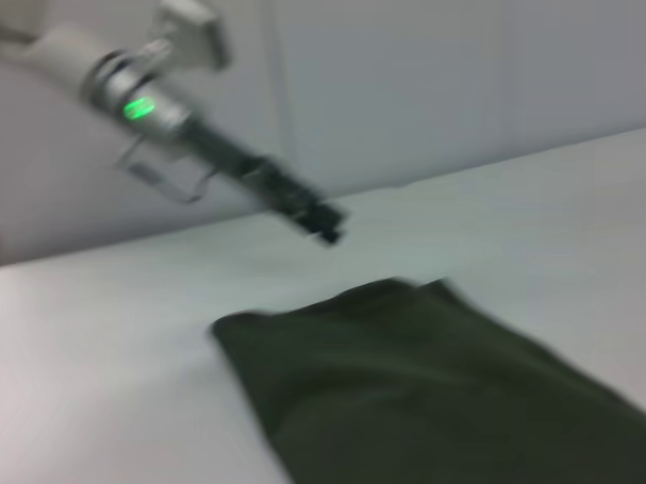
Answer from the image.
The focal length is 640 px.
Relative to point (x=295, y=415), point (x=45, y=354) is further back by 13.6 cm.
